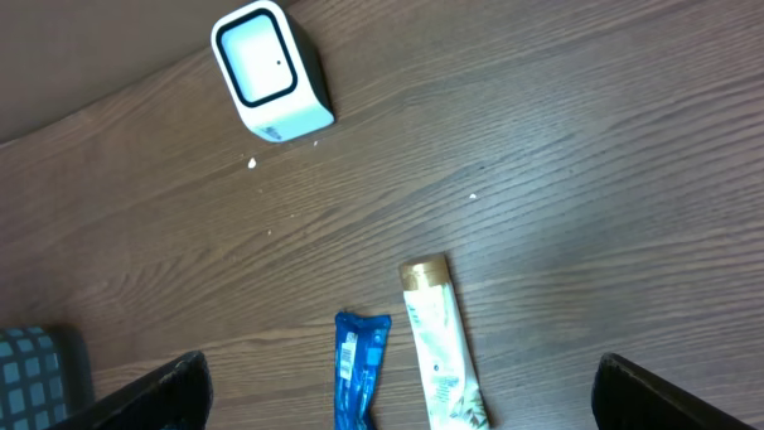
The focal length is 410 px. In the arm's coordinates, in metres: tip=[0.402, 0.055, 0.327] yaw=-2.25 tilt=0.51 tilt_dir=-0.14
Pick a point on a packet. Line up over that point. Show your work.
Packet: at (362, 332)
Where the gripper would land: (492, 261)
Error right in the image ≈ -0.138 m
Error up in the image ≈ -0.081 m
Image right, in the arm's axes = (cos(yaw), sin(yaw)) = (cos(-2.25), sin(-2.25)) = (-0.628, -0.778)
Image up, in the arm's axes = (-sin(yaw), cos(yaw)) = (0.778, -0.628)
Move = error right * image right + error up * image up = -0.138 * (-0.628, -0.778) + (-0.081) * (0.778, -0.628) = (0.024, 0.158) m
Target = tip + move = (0.402, 0.055) + (0.024, 0.158) = (0.426, 0.213) m
Length of the move = sqrt(0.024^2 + 0.158^2) = 0.160 m
Lined up before the move (within 0.02 m)? 0.160 >= 0.02, so no
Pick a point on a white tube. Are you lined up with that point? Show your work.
White tube: at (458, 416)
Where the gripper would land: (492, 261)
Error right in the image ≈ -0.028 m
Error up in the image ≈ -0.146 m
Image right, in the arm's axes = (cos(yaw), sin(yaw)) = (cos(-2.25), sin(-2.25)) = (-0.628, -0.778)
Image up, in the arm's axes = (-sin(yaw), cos(yaw)) = (0.778, -0.628)
Move = error right * image right + error up * image up = -0.028 * (-0.628, -0.778) + (-0.146) * (0.778, -0.628) = (-0.096, 0.113) m
Target = tip + move = (0.402, 0.055) + (-0.096, 0.113) = (0.306, 0.168) m
Length of the move = sqrt((-0.096)^2 + 0.113^2) = 0.148 m
Lined up (within 0.02 m)? 0.148 >= 0.02, so no
